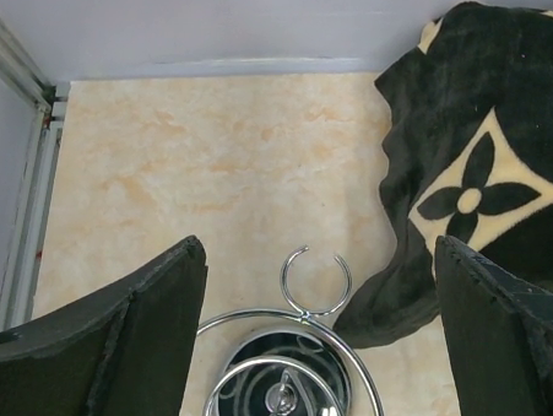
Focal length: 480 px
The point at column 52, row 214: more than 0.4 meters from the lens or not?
yes
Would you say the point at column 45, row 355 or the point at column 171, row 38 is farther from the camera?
the point at column 171, row 38
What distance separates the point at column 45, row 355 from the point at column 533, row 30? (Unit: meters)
0.511 meters
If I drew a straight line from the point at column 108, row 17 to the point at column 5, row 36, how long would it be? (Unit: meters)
0.126 meters
